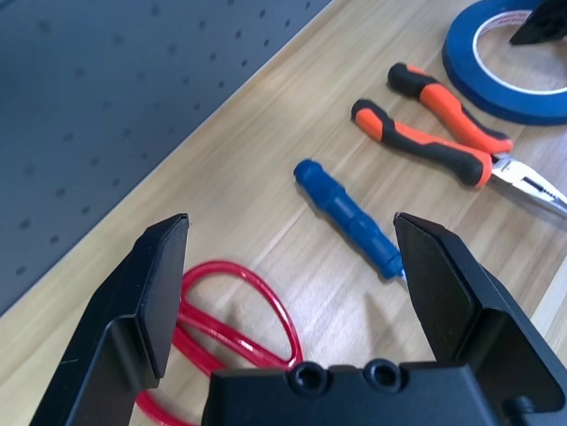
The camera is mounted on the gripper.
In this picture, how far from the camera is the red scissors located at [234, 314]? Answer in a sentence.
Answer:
I'd estimate 221 millimeters.
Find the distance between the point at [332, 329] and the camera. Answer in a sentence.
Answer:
I'd say 213 millimeters.
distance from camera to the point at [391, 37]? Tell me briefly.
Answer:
305 millimeters.
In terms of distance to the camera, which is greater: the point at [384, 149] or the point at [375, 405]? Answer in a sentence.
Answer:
The point at [384, 149] is the farther one.
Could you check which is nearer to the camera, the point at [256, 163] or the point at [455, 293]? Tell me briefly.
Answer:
The point at [455, 293], by the look of it.
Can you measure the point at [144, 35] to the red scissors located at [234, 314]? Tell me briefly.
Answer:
Estimated: 165 millimeters.
